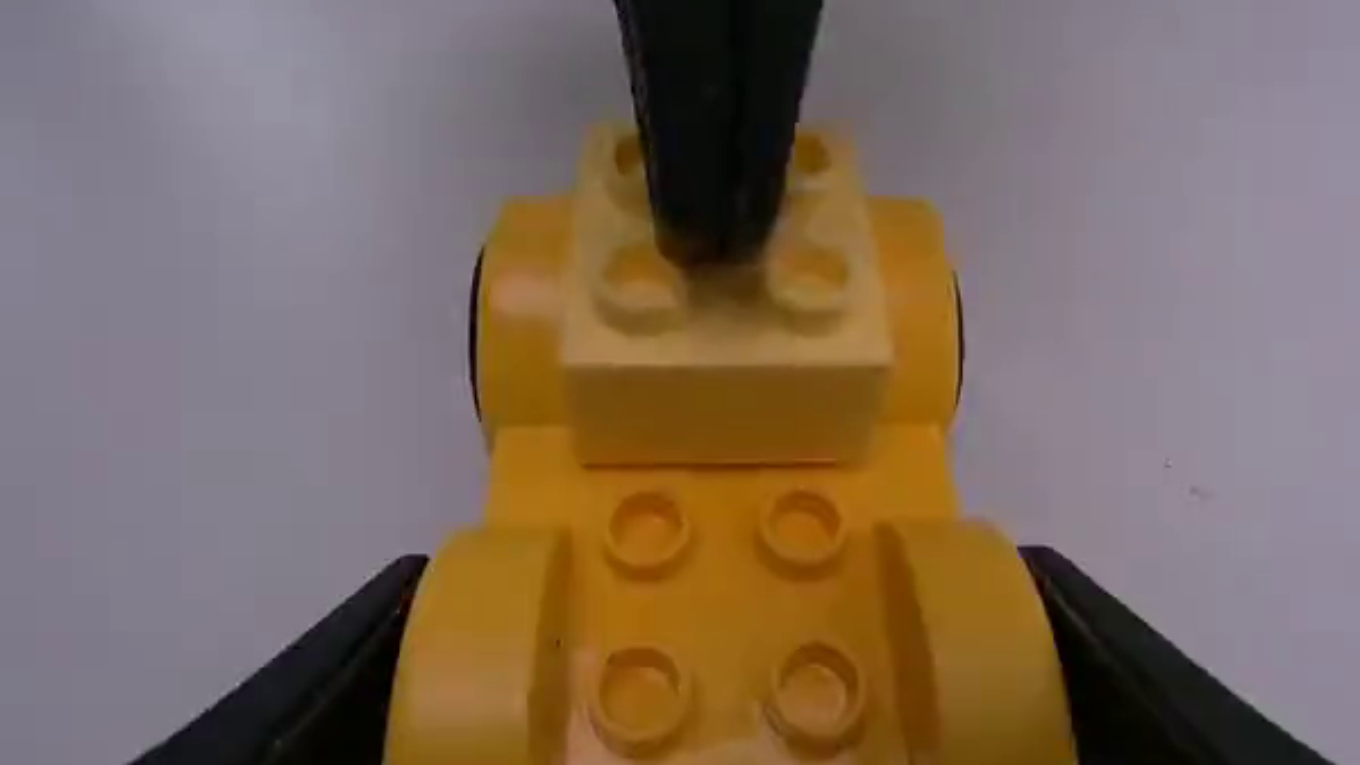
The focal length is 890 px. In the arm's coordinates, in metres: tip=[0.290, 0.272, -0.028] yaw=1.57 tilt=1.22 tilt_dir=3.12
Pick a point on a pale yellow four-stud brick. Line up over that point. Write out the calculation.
Pale yellow four-stud brick: at (727, 393)
Spot straight below the gripper: (735, 604)
Gap right in the picture ≈ -0.002 m
Gap up in the picture ≈ 0.012 m
Picture right, in the arm's axes = (cos(yaw), sin(yaw)) = (cos(1.57), sin(1.57)) = (0.001, 1.000)
Picture up, in the arm's axes = (-sin(yaw), cos(yaw)) = (-1.000, 0.001)
Move = gap right × picture right + gap up × picture up = -0.002 × (0.001, 1.000) + 0.012 × (-1.000, 0.001) = (-0.012, -0.002) m
Target = tip + move = (0.290, 0.272) + (-0.012, -0.002) = (0.278, 0.270) m
Distance to move = √((-0.012)² + (-0.002)²) = 0.012 m
Lined up already (within 0.02 m)? 0.012 < 0.02, so yes
